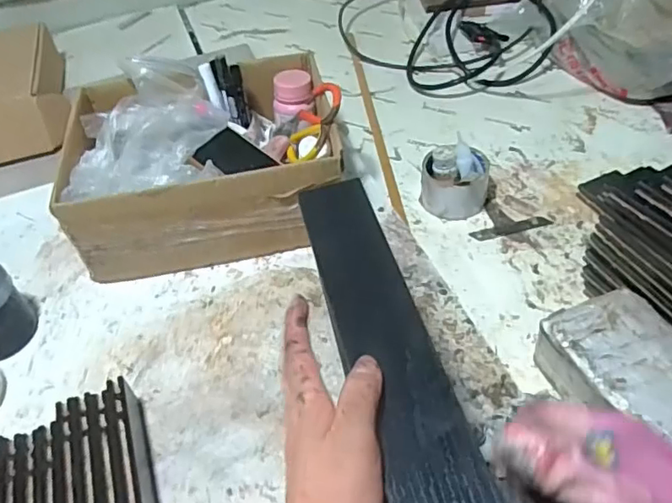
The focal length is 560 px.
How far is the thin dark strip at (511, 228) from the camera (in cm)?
69.2
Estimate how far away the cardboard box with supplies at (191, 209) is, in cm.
70.9
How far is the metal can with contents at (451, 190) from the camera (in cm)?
71.0
